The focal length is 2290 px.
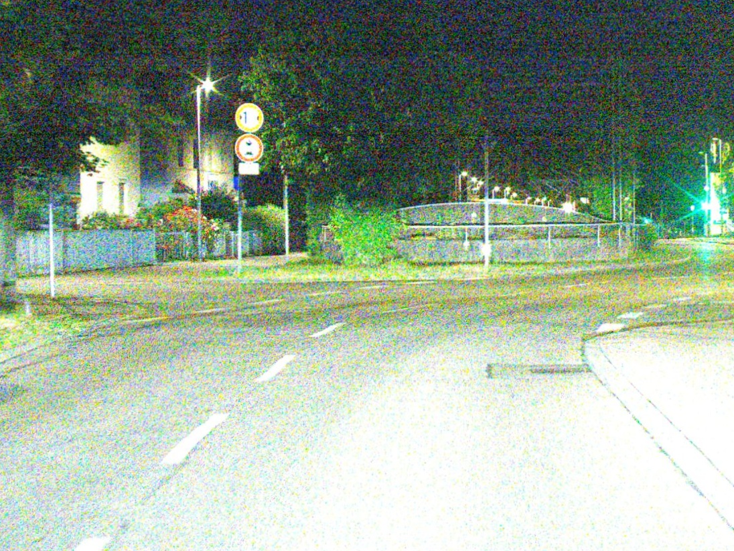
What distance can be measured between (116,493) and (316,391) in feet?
19.5

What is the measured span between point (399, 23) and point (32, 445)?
37378 millimetres

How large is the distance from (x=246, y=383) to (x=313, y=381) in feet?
1.78

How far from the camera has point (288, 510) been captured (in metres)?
11.0

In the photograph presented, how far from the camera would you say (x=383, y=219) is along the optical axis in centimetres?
5239

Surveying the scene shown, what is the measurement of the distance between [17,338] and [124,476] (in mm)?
11641

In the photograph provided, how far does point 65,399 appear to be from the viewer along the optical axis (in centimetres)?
1775

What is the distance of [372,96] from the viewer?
171 ft

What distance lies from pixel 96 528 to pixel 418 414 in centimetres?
551

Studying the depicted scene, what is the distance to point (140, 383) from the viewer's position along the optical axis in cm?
1908

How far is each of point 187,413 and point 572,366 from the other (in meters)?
5.10

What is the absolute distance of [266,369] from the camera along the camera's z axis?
20089 millimetres

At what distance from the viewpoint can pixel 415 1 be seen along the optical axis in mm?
51729

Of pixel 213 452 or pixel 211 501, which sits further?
pixel 213 452

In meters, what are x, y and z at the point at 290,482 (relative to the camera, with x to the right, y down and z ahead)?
(-0.39, 1.06, 11.87)

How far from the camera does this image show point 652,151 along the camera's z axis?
71140 mm

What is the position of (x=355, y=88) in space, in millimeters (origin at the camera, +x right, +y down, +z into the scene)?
(-246, -4109, 50825)

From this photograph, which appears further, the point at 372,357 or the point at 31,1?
the point at 31,1

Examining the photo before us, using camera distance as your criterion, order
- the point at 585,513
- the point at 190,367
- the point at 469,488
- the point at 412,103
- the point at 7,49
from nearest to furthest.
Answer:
the point at 585,513, the point at 469,488, the point at 190,367, the point at 7,49, the point at 412,103

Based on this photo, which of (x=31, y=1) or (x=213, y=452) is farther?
(x=31, y=1)

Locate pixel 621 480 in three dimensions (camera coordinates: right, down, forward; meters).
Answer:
(1.35, 1.08, 12.13)

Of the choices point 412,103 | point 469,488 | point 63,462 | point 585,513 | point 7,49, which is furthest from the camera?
point 412,103

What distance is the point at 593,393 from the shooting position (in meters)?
17.3
